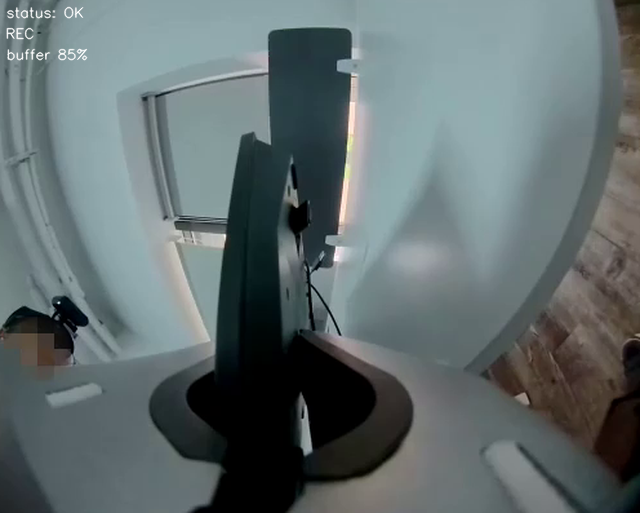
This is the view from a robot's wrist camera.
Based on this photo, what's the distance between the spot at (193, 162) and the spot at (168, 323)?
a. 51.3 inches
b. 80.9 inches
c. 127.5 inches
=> a.
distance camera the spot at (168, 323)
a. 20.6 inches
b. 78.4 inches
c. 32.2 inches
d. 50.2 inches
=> d.
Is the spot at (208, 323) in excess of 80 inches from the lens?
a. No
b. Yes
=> a.
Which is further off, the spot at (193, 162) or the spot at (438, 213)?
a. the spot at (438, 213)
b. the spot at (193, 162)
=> b.
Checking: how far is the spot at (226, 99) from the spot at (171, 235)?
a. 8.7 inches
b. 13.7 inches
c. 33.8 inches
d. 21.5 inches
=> c.
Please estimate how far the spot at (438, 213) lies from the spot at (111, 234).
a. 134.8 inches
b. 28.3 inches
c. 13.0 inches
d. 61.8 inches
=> d.
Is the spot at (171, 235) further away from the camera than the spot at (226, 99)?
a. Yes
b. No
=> a.
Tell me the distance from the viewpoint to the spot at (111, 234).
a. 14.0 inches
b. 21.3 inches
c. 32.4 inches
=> c.
